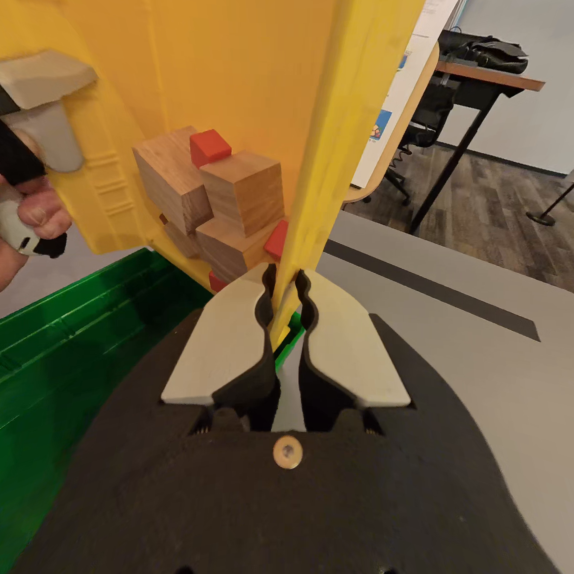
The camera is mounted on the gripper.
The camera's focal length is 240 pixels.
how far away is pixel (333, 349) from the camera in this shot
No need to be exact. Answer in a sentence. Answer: The depth of pixel (333, 349) is 8 cm.
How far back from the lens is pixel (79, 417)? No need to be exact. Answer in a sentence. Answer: Along the camera's viewing axis, pixel (79, 417) is 25 cm out.
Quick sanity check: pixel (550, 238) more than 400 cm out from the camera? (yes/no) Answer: no
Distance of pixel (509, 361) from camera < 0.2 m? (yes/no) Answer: no
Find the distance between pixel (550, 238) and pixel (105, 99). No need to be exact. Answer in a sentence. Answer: The Euclidean distance from pixel (550, 238) to pixel (105, 99) measures 319 cm.
